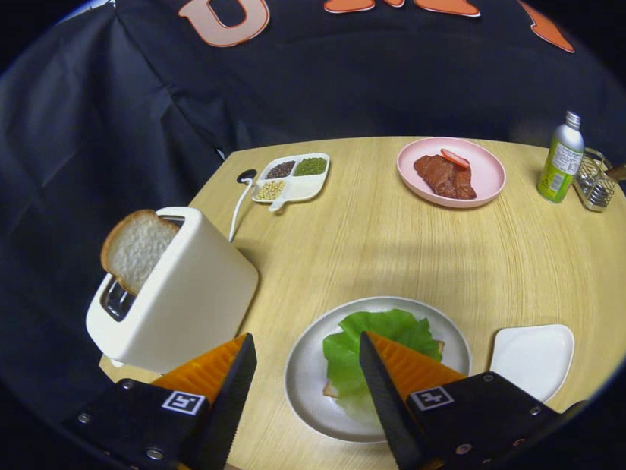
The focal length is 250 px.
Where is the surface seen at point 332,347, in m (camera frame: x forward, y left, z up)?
(0.252, -0.023, -0.144)

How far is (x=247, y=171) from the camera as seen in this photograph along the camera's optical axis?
64.4cm

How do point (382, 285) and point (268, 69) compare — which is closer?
point (382, 285)

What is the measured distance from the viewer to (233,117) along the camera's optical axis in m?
0.80

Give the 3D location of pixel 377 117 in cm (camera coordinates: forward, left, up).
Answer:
(59.6, -17.8, 36.9)

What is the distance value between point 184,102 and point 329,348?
1020 millimetres

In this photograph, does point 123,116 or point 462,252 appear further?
point 123,116

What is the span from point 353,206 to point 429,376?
37.6 centimetres

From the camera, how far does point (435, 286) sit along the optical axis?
0.961ft

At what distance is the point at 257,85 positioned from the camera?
63.3 cm

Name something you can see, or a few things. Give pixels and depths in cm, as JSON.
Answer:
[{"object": "green lettuce leaf", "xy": [350, 349], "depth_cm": 23.9}]

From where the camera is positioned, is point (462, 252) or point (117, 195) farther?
point (117, 195)

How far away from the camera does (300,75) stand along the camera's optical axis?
0.56 meters

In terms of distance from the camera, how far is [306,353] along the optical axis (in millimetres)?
265

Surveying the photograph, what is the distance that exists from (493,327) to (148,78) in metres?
1.25

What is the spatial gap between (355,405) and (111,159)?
1.06m

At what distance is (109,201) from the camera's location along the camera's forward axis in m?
0.69

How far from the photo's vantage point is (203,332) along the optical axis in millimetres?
265
